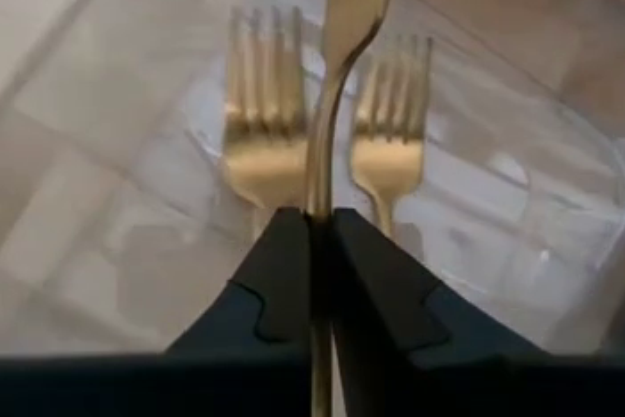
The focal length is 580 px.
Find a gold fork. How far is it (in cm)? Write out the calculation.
Pixel: (387, 150)
Endpoints: (352, 133), (425, 138)
Apparent size = sqrt((425 - 352)^2 + (138 - 133)^2) = 73 px
Actual size: about 2.4 cm
Depth = focal length * actual size / apparent size = 580 * 2.4 / 73 = 19.1 cm
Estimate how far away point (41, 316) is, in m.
0.186
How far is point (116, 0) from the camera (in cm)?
19.5
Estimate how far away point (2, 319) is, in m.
0.186
